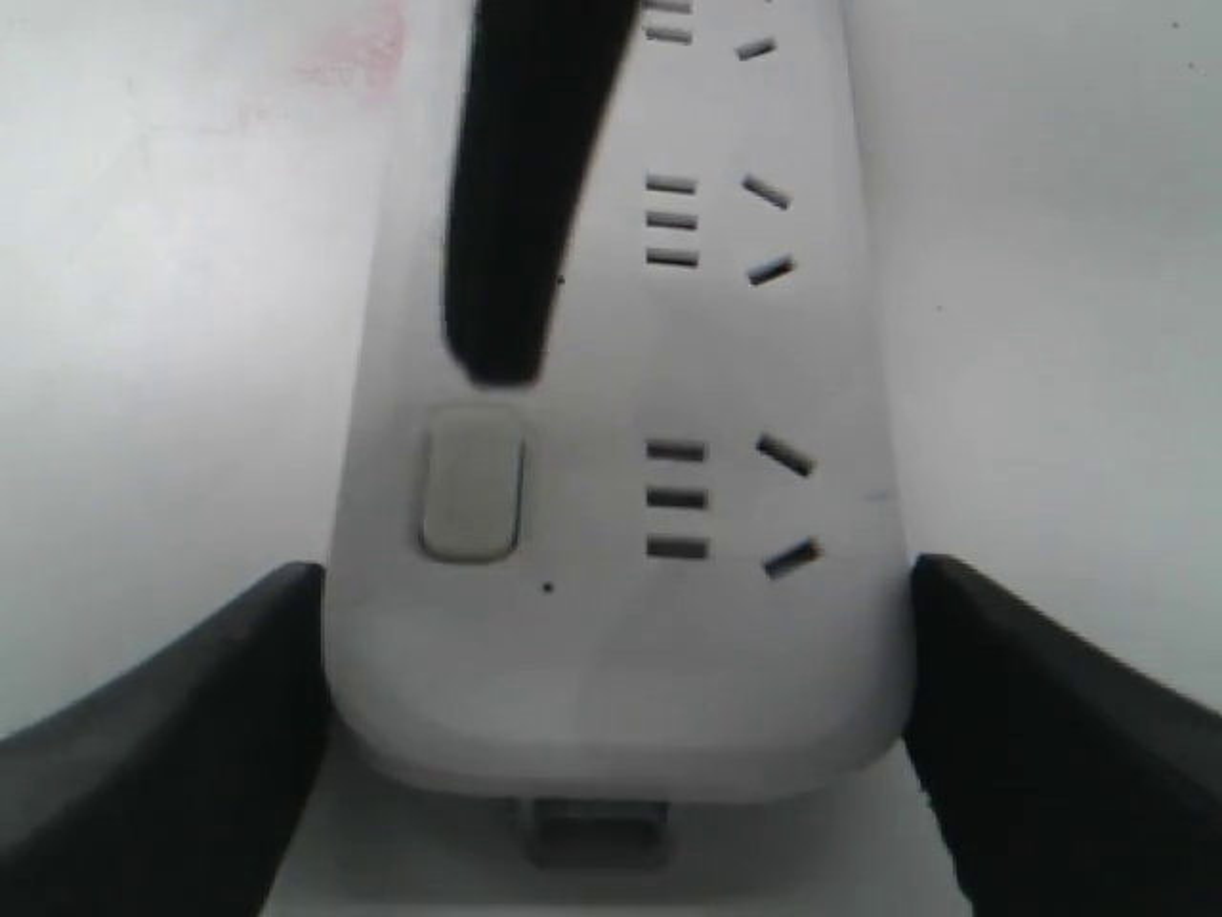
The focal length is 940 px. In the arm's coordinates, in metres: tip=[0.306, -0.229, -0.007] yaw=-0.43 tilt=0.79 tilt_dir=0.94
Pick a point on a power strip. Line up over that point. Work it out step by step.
Power strip: pixel (631, 633)
Going straight down, the gripper lands at: (620, 666)
Offset right in the picture ≈ -0.003 m
Offset up in the picture ≈ 0.000 m
Picture right, in the arm's axes = (cos(yaw), sin(yaw)) = (cos(-0.43), sin(-0.43)) = (0.909, -0.417)
Picture up, in the arm's axes = (-sin(yaw), cos(yaw)) = (0.417, 0.909)
Move = offset right × picture right + offset up × picture up = -0.003 × (0.909, -0.417) + 0.000 × (0.417, 0.909) = (-0.003, 0.001) m
Target = tip + move = (0.306, -0.229) + (-0.003, 0.001) = (0.303, -0.228) m
Distance to move = √((-0.003)² + 0.001²) = 0.003 m
Lined up before the move (within 0.02 m)? 0.003 < 0.02, so yes
